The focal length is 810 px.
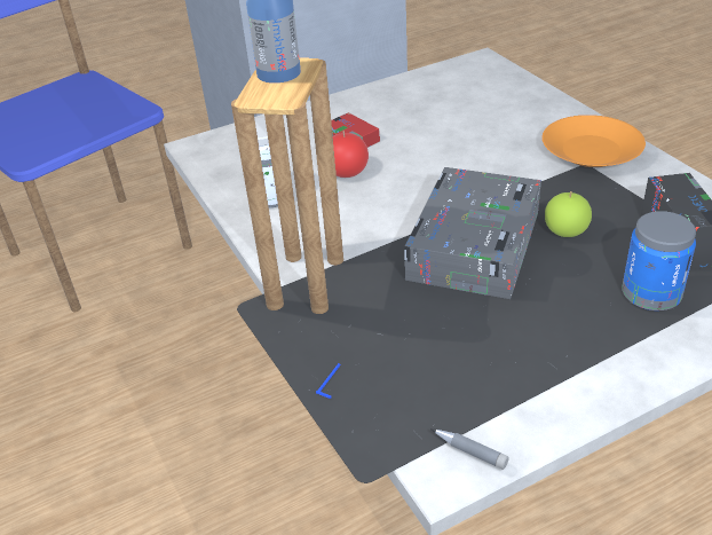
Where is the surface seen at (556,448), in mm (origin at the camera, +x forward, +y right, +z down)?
(926, 231, 208)

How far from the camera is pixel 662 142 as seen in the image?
108.79 inches

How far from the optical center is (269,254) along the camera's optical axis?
3.538ft

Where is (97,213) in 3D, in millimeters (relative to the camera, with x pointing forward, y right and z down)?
(2638, -842, -175)

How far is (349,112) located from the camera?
157.8cm

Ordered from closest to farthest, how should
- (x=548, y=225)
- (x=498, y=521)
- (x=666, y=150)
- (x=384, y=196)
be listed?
(x=548, y=225)
(x=384, y=196)
(x=498, y=521)
(x=666, y=150)

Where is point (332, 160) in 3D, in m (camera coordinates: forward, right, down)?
(1.101, -0.032, -0.145)

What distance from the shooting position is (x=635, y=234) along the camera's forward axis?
3.458ft

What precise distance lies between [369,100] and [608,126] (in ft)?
1.527

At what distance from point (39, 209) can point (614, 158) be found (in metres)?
1.409

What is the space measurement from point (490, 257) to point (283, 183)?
0.305 meters

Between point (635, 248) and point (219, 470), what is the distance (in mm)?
1120

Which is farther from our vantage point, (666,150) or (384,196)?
(666,150)

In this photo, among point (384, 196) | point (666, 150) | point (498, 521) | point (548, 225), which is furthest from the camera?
point (666, 150)

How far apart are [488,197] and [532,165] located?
0.721 ft

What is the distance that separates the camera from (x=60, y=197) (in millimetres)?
2727

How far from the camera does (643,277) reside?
1.060 metres

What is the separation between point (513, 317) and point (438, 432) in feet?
0.761

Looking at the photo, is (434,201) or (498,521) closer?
(434,201)

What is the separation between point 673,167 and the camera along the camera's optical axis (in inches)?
53.50

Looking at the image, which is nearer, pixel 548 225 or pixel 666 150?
pixel 548 225

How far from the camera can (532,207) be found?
47.04 inches

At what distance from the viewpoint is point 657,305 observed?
1076mm
